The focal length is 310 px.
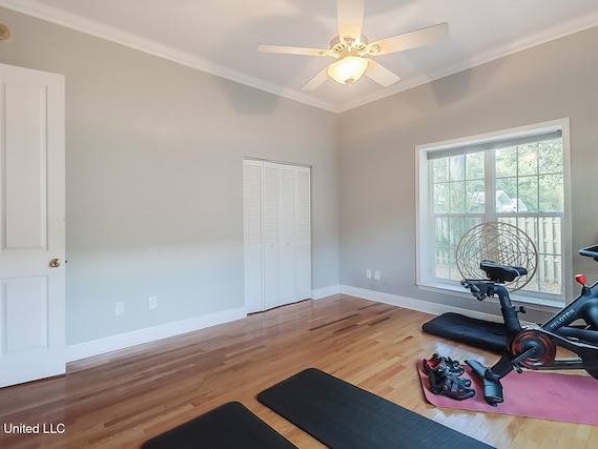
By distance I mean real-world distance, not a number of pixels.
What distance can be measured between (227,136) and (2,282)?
2342 mm

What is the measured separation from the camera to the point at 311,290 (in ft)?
14.9

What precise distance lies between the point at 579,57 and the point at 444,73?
1.20 meters

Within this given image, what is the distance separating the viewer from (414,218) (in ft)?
12.7

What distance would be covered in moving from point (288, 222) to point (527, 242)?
2.74 meters

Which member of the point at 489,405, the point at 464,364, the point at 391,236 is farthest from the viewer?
the point at 391,236

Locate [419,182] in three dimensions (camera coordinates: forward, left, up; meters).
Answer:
(3.81, -1.50, 0.52)

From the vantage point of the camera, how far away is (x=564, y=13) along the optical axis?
2.54 metres

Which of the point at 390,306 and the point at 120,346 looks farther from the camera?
the point at 390,306

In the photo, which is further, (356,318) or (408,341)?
(356,318)

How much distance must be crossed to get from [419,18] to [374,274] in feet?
9.86

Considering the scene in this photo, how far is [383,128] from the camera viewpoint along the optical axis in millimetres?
4191

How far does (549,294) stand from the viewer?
3005 millimetres

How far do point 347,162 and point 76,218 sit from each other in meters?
3.41

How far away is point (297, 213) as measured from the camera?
4.41m

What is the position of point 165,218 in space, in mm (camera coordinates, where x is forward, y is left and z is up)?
(3189, 1343, 64)

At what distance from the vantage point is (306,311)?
3.95 m

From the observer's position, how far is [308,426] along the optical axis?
1.78 meters

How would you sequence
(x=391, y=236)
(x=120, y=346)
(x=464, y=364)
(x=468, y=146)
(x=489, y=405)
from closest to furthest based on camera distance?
(x=489, y=405), (x=464, y=364), (x=120, y=346), (x=468, y=146), (x=391, y=236)

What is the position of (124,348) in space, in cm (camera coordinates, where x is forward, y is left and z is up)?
(293, 161, -115)

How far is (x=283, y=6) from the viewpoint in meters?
2.47

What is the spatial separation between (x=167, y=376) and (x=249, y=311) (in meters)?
1.54

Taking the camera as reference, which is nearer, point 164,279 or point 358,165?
point 164,279
